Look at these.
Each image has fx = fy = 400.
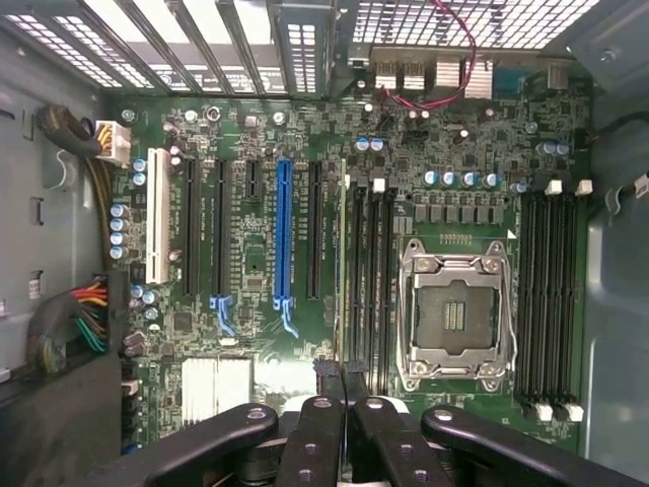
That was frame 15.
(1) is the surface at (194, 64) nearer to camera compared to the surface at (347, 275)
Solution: yes
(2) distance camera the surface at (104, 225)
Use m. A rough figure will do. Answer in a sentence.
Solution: It's about 0.26 metres away.
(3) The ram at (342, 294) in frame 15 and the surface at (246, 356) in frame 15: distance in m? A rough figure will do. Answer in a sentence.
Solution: I'd say 0.08 metres.
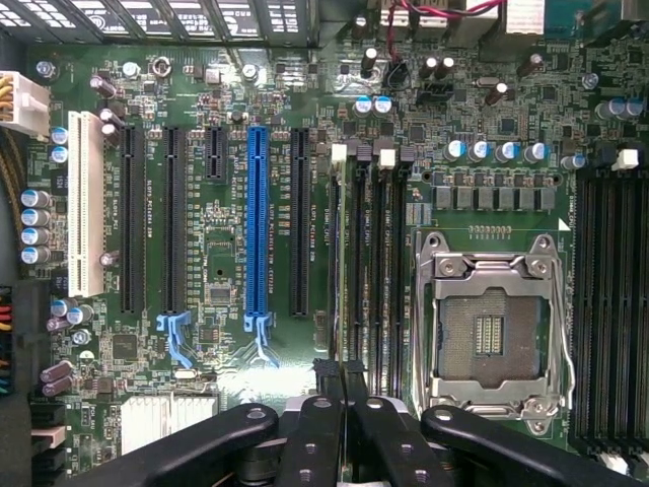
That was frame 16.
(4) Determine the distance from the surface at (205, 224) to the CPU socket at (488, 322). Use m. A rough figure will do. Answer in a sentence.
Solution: It comes to 0.15 metres.
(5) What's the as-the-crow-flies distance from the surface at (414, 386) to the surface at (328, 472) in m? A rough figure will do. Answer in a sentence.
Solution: The distance is about 0.14 metres.
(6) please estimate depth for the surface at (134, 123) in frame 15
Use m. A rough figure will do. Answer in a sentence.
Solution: It's about 0.26 metres away.
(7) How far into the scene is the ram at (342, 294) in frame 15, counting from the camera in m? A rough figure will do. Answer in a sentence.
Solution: It's roughly 0.26 metres from the lens.
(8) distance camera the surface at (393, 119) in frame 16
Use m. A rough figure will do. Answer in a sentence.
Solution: I'd estimate 0.20 metres.
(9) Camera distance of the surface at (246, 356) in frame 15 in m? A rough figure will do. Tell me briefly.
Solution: 0.27 metres or so.
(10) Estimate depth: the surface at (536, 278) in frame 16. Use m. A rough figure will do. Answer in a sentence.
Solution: Its depth is about 0.20 metres.
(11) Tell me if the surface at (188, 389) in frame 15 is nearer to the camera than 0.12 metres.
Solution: no
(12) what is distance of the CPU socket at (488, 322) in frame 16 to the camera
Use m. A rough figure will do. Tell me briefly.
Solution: Maybe 0.20 metres.
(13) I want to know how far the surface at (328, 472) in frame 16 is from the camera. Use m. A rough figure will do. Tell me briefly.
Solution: 0.07 metres.
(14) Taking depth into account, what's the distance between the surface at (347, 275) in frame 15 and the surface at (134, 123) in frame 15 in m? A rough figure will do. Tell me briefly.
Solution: ~0.17 metres
